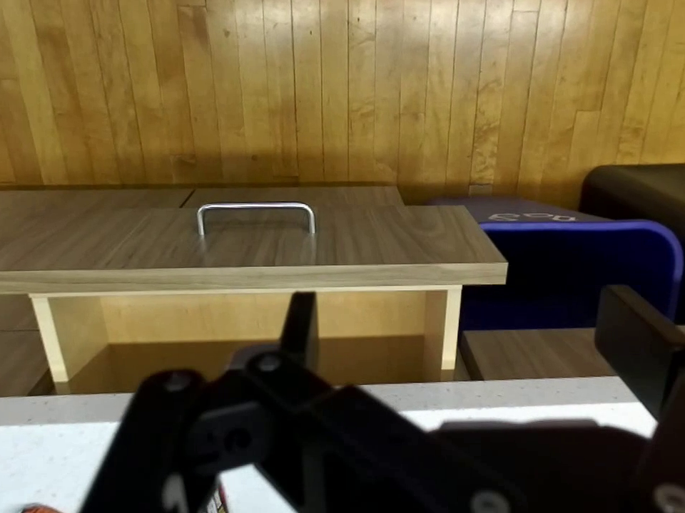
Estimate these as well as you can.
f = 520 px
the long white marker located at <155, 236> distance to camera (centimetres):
Not in view
open wooden drawer (x, y):
<241, 278>
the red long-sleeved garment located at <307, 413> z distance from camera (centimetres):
No red long-sleeved garment in this image
